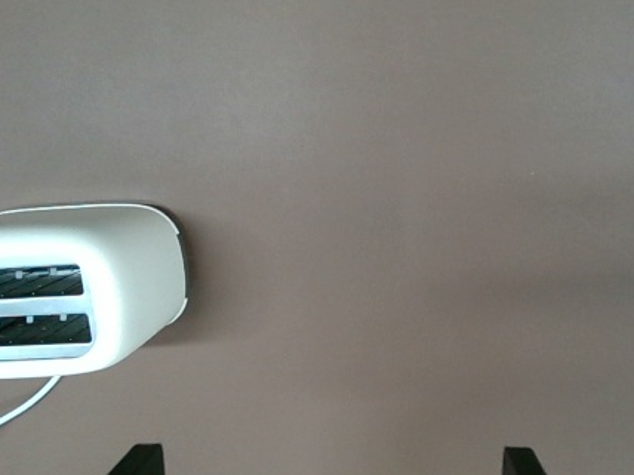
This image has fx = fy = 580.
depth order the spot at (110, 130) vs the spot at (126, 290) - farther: the spot at (110, 130)
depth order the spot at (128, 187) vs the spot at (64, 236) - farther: the spot at (128, 187)
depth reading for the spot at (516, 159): 58 centimeters
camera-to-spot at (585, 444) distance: 62 centimeters
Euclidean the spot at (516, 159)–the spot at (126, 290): 39 centimeters
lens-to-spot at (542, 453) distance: 63 centimeters
